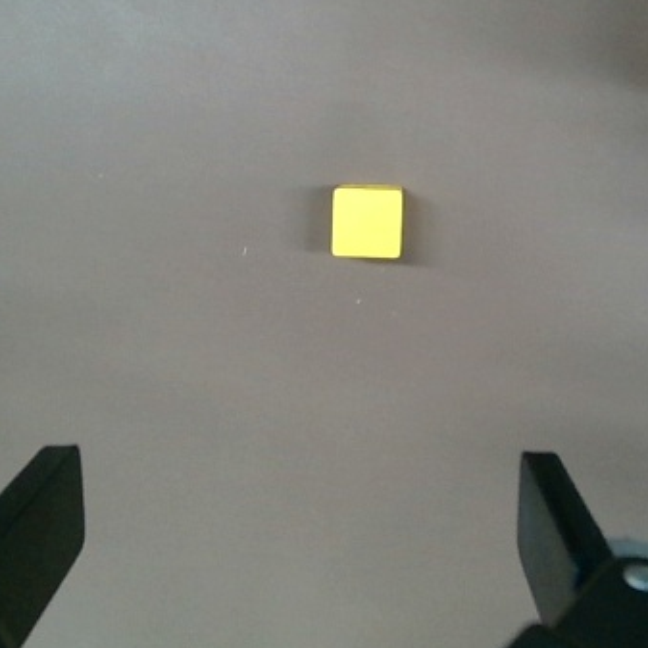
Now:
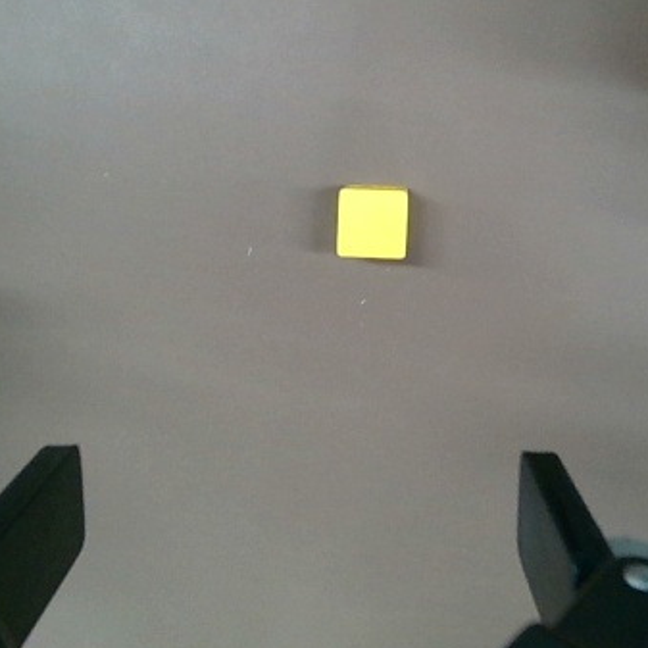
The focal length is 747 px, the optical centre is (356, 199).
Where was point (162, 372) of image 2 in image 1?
[158, 372]
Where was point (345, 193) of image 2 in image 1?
[339, 192]
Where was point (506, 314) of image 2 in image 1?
[502, 312]
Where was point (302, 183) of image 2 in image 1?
[297, 183]
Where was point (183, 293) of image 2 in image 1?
[179, 293]
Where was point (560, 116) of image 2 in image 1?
[554, 114]
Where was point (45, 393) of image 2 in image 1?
[41, 394]
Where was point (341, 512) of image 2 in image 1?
[338, 511]
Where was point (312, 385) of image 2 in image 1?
[308, 385]
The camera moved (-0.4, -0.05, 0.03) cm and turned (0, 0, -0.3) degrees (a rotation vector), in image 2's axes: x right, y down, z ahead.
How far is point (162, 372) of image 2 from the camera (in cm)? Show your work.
Same point in image 1: (158, 372)
Lens distortion: small
Without the rotation = (158, 372) rotated by (0, 0, 0.3) degrees = (157, 371)
Shift in x = 157 − 162 = -5 px, too small to triangulate
Estimated depth ≈ 60.1 cm
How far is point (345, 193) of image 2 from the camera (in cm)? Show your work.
Same point in image 1: (339, 192)
Lens distortion: small
Without the rotation = (339, 192) rotated by (0, 0, 0.3) degrees = (339, 192)
Shift in x = 339 − 345 = -6 px, too small to triangulate
Estimated depth ≈ 53.2 cm
